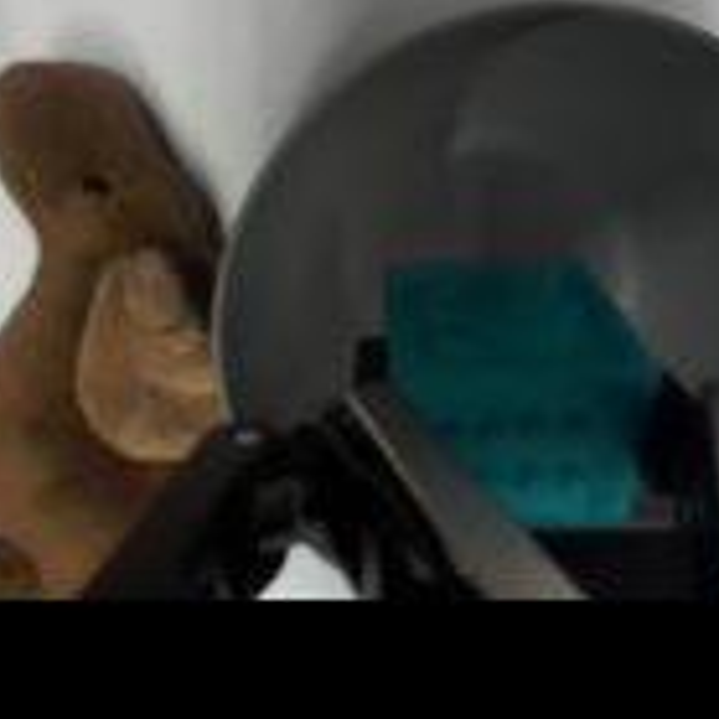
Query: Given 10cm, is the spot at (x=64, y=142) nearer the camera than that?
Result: No
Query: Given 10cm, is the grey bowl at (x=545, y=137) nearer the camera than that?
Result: No
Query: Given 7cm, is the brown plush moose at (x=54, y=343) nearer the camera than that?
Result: No
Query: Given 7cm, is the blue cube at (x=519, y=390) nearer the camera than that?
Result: No
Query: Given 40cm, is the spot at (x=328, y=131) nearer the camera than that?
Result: Yes
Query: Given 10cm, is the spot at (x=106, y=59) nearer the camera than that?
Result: No
